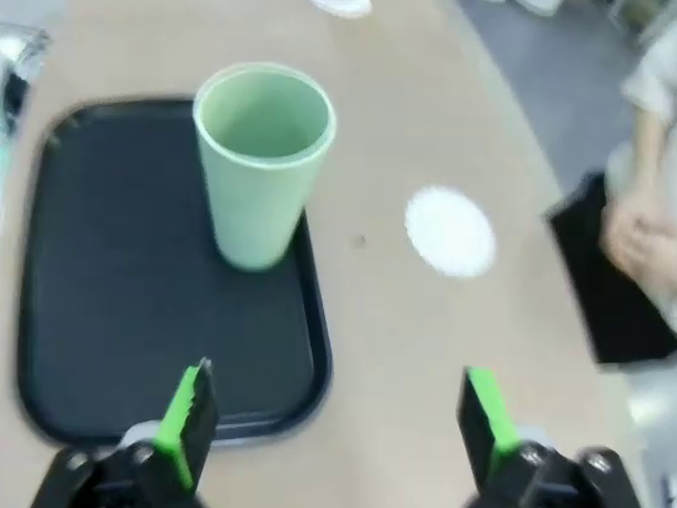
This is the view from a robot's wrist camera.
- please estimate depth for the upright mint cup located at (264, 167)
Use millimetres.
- Approximately 248 millimetres.
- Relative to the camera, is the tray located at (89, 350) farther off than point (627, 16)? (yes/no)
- No.
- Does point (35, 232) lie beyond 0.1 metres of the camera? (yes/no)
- Yes.
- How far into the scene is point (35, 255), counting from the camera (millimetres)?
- Approximately 343 millimetres.
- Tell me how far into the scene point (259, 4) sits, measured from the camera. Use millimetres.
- Approximately 566 millimetres.
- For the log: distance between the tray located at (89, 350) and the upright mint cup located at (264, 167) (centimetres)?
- Approximately 21.8 centimetres.
